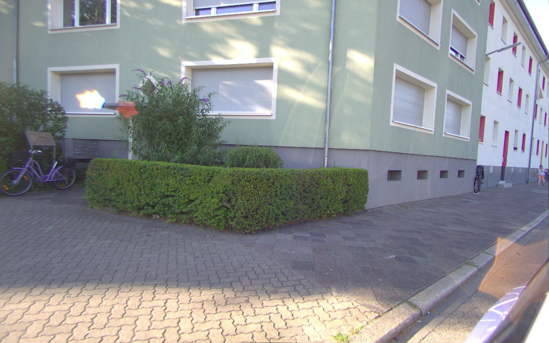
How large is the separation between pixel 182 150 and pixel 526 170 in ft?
90.4

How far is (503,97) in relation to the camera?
16968 millimetres

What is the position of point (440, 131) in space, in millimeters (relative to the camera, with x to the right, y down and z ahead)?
(6265, -1316, 10488)

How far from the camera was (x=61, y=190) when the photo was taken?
7.79 meters

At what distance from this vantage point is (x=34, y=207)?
5.81 meters

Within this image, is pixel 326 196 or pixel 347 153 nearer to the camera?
pixel 326 196

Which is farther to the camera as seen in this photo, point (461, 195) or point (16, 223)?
point (461, 195)

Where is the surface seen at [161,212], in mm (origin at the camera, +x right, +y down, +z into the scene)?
(-2027, 785, 5256)

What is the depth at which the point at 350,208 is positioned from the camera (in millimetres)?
6924

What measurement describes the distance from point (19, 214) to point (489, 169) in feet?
66.7

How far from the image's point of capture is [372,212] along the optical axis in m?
7.29

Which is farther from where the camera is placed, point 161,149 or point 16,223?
point 161,149

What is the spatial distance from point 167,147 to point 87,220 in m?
2.08

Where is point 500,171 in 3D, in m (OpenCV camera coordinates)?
(14.25, 0.18, 17.63)

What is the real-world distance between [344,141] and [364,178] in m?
1.17

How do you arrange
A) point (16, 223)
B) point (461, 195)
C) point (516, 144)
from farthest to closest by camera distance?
point (516, 144), point (461, 195), point (16, 223)

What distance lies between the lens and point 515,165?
2042cm

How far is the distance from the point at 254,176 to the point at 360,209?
374cm

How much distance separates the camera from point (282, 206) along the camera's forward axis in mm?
5281

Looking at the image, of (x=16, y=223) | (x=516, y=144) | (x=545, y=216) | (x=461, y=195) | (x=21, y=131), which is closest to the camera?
(x=16, y=223)

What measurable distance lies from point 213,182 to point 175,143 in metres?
2.04

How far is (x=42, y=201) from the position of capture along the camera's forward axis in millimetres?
6406

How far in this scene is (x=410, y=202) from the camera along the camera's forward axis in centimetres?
917
